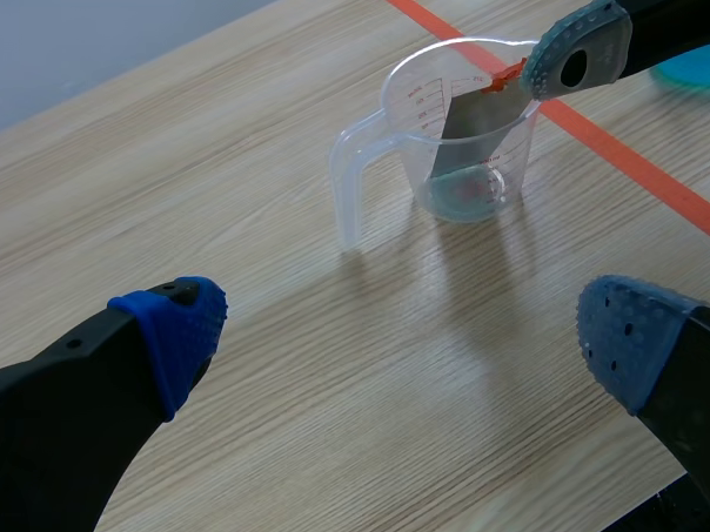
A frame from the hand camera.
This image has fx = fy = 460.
Prompt: From the camera, how far is the spot at (15,229)?
A: 26.1 centimeters
B: 41.8 centimeters
Response: B

Prompt: Which one's further back, the spot at (373,332) or the spot at (636,107)?
A: the spot at (636,107)
B: the spot at (373,332)
Response: A

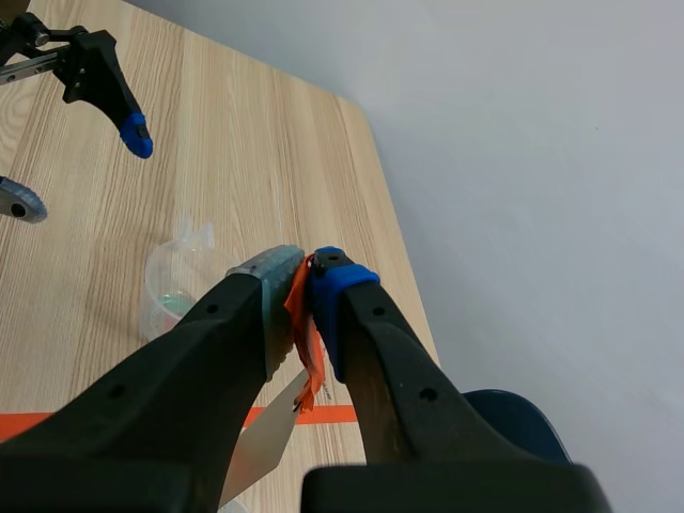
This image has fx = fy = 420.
Prompt: From the camera, how far is the spot at (527,391)?
A: 127.8 centimeters
B: 67.5 centimeters
Response: A

Prompt: Which one's further back, the spot at (89,283) or the spot at (84,95)?
A: the spot at (89,283)
B: the spot at (84,95)
Response: A

